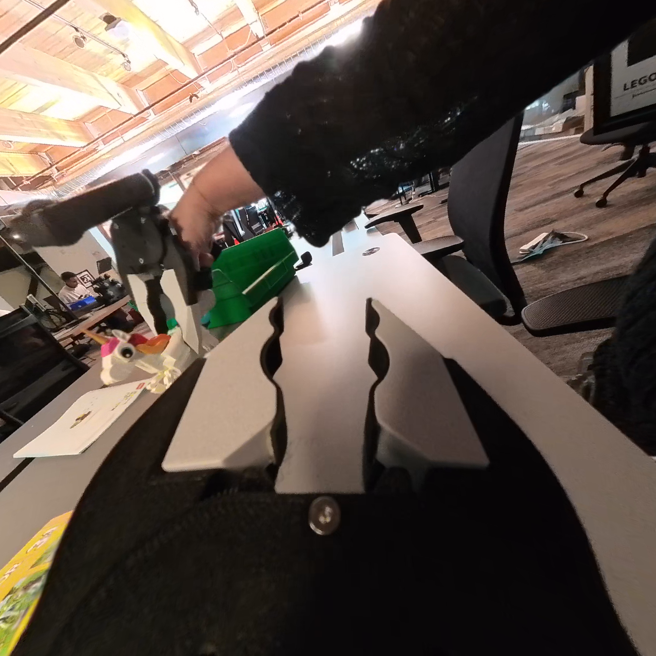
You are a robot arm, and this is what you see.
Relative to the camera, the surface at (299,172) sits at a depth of 0.270 meters.
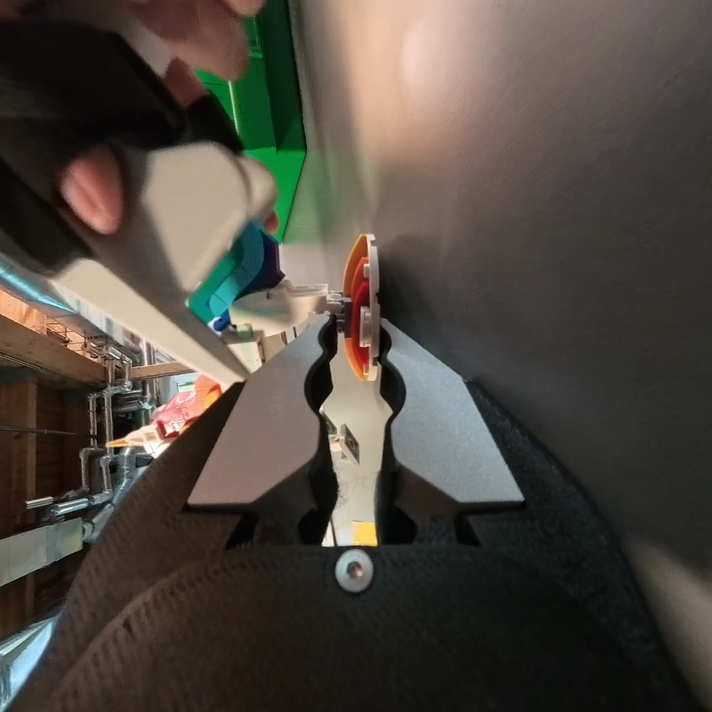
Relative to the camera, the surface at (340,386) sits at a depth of 0.268 meters.
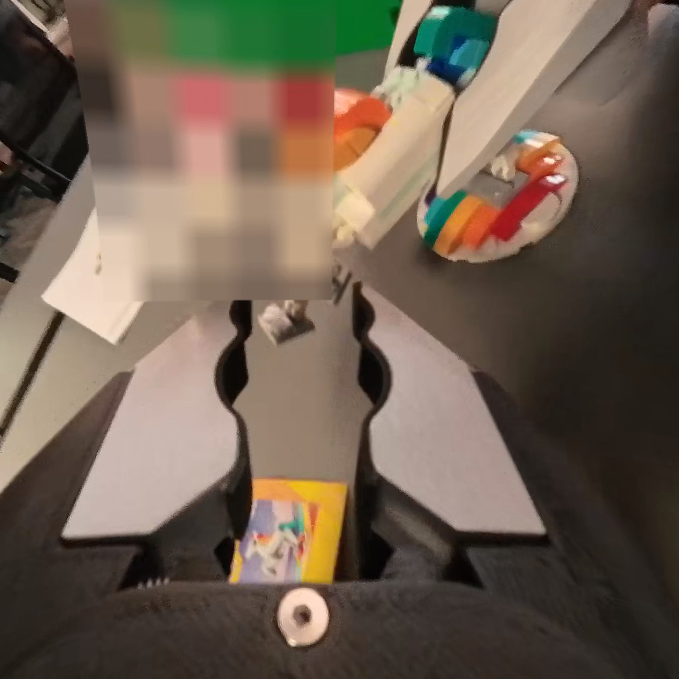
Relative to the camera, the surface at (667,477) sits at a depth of 0.124 meters.
